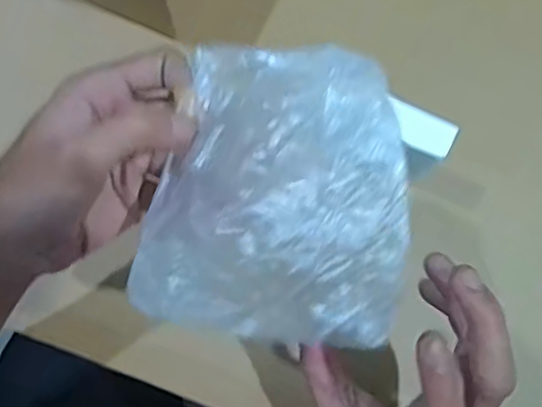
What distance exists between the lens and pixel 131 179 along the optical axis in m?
0.320

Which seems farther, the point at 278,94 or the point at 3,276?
the point at 3,276

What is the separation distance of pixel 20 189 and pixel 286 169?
115 mm

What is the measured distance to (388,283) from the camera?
0.788 ft

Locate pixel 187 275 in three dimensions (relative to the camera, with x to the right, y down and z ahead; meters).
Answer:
(-0.035, 0.030, 0.264)

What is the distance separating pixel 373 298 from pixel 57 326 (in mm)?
250

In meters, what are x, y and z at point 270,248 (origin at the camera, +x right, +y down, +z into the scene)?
(0.000, 0.018, 0.249)

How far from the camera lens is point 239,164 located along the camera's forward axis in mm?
260

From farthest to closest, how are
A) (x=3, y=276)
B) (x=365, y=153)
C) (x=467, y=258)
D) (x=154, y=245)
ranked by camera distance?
(x=467, y=258)
(x=3, y=276)
(x=154, y=245)
(x=365, y=153)

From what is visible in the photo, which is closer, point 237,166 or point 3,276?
point 237,166

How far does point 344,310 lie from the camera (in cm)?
24.4

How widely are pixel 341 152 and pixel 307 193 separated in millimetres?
21

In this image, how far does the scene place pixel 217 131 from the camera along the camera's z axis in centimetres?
27.3

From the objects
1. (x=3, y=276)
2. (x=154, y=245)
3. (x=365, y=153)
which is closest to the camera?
(x=365, y=153)

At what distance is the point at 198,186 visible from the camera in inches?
10.56

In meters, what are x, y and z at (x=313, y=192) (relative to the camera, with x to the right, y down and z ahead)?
(0.017, -0.004, 0.249)

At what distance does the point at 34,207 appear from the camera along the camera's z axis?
27.4cm

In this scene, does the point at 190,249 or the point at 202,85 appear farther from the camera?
the point at 202,85

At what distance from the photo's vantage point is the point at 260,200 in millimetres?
254

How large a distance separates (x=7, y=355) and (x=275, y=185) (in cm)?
38.5

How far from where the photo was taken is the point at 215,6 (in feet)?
1.490

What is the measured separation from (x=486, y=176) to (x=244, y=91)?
248 mm

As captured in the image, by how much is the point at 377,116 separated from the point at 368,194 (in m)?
0.030
